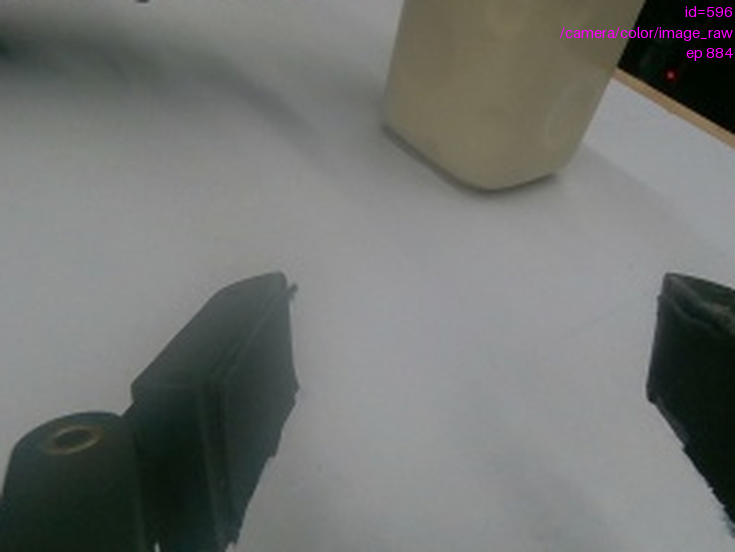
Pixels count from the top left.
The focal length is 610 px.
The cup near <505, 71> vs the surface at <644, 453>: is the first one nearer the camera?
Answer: nope
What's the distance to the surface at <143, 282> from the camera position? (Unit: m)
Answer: 0.190 m
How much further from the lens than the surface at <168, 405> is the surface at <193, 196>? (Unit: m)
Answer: 0.160 m
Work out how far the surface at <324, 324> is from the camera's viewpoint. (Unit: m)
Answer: 0.191 m
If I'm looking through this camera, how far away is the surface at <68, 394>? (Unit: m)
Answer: 0.155 m
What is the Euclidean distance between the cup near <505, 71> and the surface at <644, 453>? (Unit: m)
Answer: 0.149 m
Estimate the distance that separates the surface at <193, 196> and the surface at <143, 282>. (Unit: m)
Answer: 0.051 m
